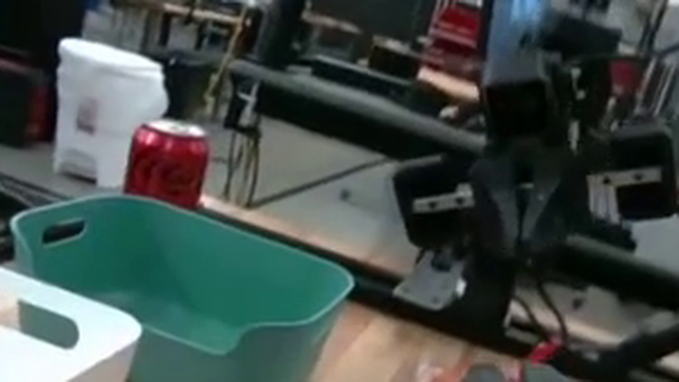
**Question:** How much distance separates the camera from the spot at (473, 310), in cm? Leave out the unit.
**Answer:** 70

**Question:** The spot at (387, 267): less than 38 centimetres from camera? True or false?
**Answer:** False

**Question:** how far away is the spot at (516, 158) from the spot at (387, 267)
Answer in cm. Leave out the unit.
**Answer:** 33

